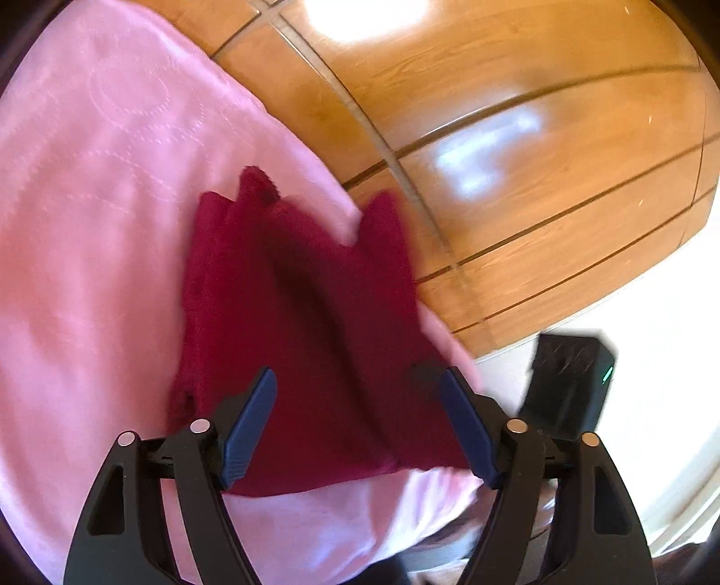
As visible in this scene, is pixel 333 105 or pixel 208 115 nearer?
pixel 208 115

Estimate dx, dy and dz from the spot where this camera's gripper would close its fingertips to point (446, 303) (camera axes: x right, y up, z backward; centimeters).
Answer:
(29.8, 0.8, -80.7)

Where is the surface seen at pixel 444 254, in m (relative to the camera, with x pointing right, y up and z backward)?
(0.239, 0.116, -0.759)

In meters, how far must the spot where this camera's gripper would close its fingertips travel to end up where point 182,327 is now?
0.12

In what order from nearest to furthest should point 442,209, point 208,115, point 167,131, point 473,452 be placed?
point 473,452 < point 167,131 < point 208,115 < point 442,209

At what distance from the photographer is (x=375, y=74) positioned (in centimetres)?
38.0

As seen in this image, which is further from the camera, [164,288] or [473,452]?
[164,288]

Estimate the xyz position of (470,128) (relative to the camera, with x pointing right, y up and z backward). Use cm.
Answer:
(22.9, 34.9, -47.0)

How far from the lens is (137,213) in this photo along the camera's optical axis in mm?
146

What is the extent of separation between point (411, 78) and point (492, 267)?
0.61 metres

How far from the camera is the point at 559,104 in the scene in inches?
15.24

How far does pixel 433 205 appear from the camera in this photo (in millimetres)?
625

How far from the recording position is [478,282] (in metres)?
0.86

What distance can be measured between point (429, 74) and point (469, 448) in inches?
21.96

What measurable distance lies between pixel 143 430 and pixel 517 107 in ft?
2.39

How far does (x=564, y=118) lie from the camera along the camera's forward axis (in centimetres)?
40.9

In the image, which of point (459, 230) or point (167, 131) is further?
point (459, 230)

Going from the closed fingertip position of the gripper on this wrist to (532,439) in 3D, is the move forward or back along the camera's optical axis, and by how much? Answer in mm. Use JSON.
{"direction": "back", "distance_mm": 67}

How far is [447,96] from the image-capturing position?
41.6 cm

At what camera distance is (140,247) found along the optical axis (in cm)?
14.5

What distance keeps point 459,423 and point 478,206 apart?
0.66 meters

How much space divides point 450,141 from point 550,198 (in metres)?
0.35

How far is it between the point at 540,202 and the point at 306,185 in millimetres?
615

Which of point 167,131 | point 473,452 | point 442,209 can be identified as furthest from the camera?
point 442,209

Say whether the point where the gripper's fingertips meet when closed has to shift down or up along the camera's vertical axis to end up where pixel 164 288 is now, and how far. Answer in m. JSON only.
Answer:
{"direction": "up", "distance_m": 0.040}

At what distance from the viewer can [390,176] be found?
559 millimetres

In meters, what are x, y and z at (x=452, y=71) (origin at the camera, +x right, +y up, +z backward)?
(0.174, 0.422, -0.373)
